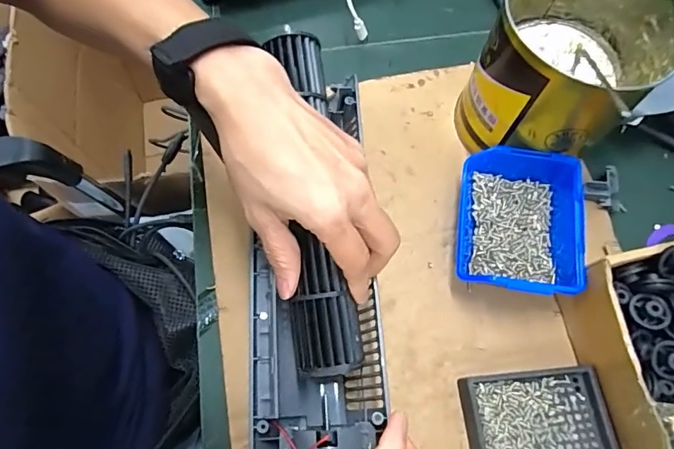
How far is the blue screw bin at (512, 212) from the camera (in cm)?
35.1
